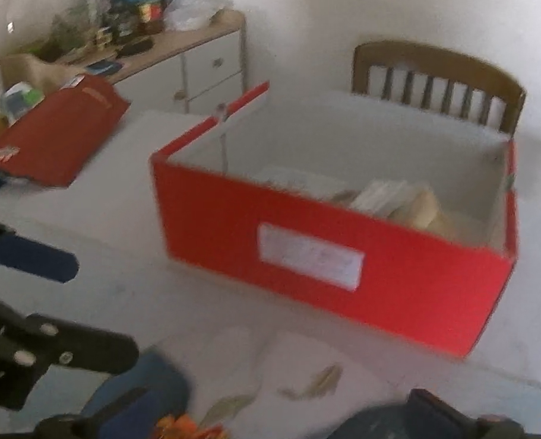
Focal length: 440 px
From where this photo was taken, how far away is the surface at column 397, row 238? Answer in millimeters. Approx. 272 mm
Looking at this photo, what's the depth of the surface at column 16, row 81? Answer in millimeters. Approx. 795 mm
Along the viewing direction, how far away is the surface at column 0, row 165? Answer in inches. Approx. 20.3 in
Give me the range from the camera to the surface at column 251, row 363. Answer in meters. Approx. 0.310 m
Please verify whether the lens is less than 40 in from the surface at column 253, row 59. Nope
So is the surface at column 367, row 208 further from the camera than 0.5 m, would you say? Nope
